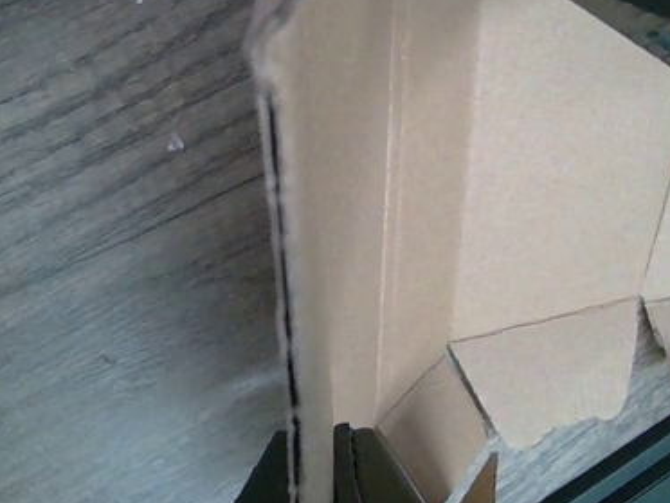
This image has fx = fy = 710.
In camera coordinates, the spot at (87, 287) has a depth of 23.1 cm.
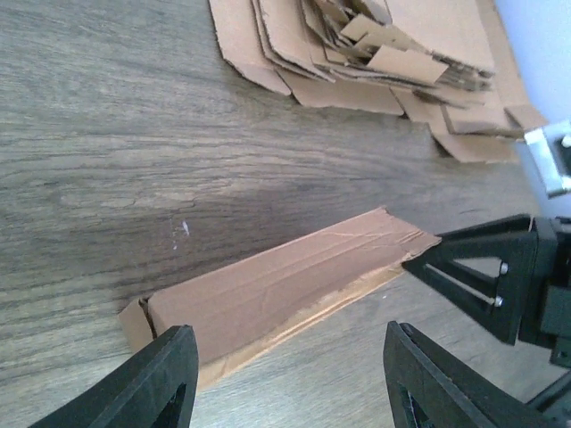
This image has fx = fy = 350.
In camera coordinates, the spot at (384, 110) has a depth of 41.9 cm.
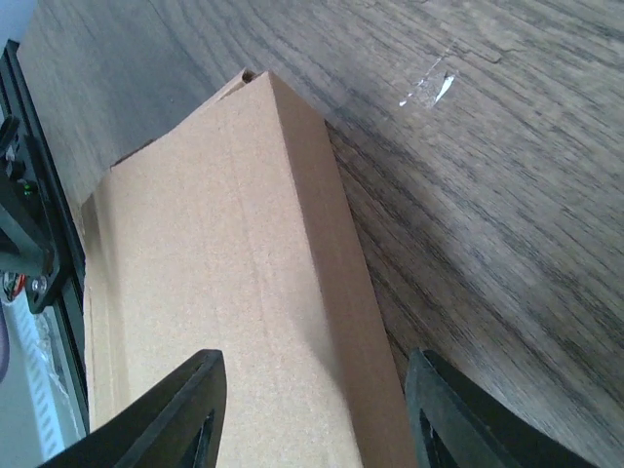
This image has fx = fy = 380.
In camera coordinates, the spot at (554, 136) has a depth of 12.8 cm.
